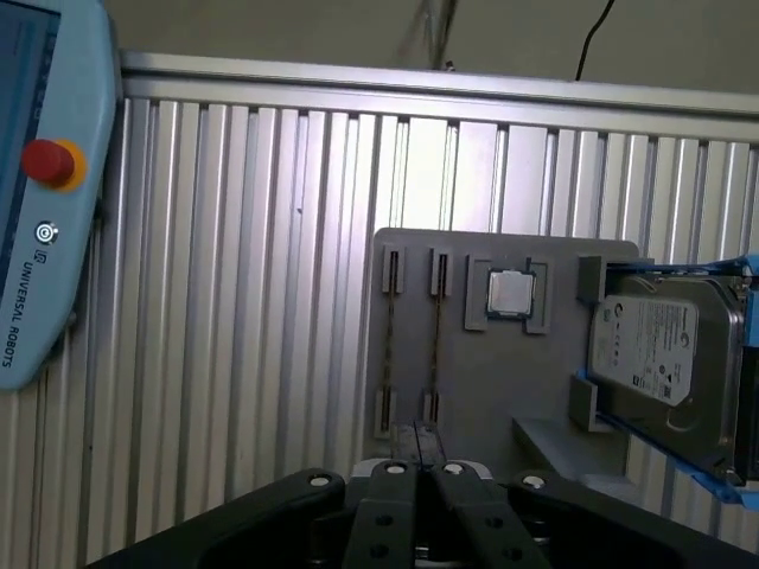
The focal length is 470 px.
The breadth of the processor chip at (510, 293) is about 3 centimeters.
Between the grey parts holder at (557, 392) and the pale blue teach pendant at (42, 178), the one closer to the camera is the pale blue teach pendant.
